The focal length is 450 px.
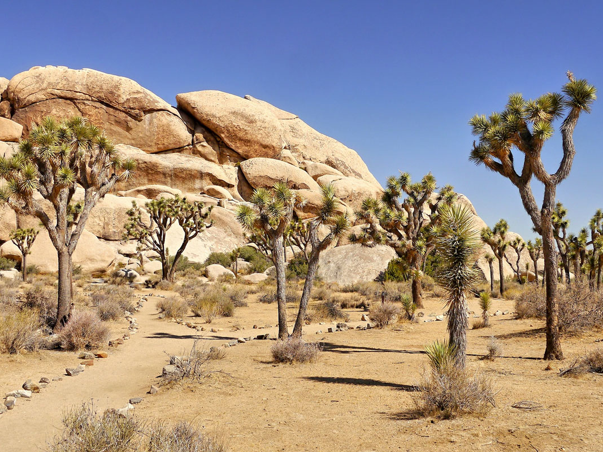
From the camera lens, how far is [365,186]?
188 feet

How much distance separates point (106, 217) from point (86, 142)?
3138cm

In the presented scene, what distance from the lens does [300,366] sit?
393 inches

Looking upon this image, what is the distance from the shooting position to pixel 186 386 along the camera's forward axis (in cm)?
806

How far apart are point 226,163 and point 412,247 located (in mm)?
40023

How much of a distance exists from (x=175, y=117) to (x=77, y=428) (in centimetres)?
5251

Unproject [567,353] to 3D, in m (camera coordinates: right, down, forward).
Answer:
(6.32, 3.04, 10.68)

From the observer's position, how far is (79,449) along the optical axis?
4083 millimetres

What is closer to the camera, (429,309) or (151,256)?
(429,309)

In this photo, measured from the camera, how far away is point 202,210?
46218 millimetres

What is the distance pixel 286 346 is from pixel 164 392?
3.34 meters

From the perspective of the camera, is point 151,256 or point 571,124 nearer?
point 571,124

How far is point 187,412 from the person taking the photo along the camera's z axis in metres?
6.73

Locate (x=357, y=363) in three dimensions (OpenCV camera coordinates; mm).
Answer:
(1295, 3169, 10462)

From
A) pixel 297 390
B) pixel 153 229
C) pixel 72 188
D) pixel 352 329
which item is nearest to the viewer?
pixel 297 390

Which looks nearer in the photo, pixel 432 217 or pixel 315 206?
pixel 432 217

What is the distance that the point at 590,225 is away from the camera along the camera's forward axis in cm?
2509

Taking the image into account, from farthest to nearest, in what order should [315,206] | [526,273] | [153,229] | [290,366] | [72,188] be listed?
[315,206], [526,273], [153,229], [72,188], [290,366]

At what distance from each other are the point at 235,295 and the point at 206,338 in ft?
29.9

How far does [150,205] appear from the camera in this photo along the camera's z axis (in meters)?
30.8

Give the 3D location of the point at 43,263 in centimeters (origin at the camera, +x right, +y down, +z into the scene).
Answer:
(-1964, 282, 3471)

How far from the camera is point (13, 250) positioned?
36.2 m

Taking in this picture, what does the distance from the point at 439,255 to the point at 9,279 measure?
27.8 meters
